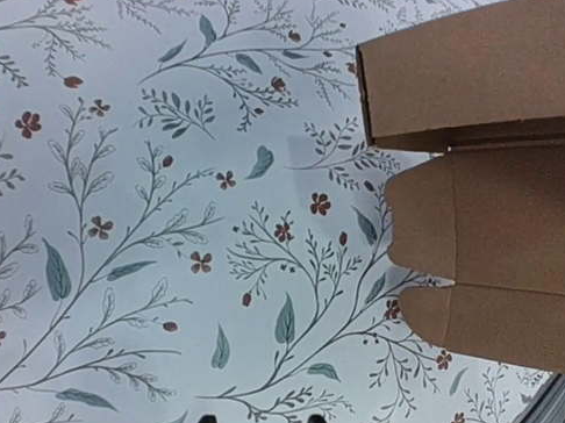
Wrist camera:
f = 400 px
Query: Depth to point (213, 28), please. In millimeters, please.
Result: About 271 millimeters.
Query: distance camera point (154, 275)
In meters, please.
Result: About 0.216 meters.
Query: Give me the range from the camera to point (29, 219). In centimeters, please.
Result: The camera is 19.1 centimeters from point (29, 219).
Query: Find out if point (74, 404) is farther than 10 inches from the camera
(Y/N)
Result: N
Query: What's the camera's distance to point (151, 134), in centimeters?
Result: Somewhere near 23.4 centimeters.
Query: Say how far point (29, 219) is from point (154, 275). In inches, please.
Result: I get 3.1 inches.
